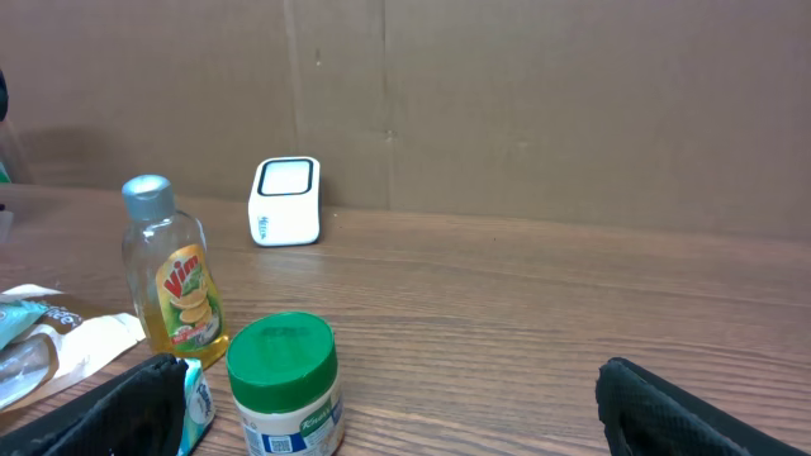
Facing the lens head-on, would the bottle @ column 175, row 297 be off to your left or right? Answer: Right.
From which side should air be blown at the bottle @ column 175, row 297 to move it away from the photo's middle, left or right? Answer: Right.
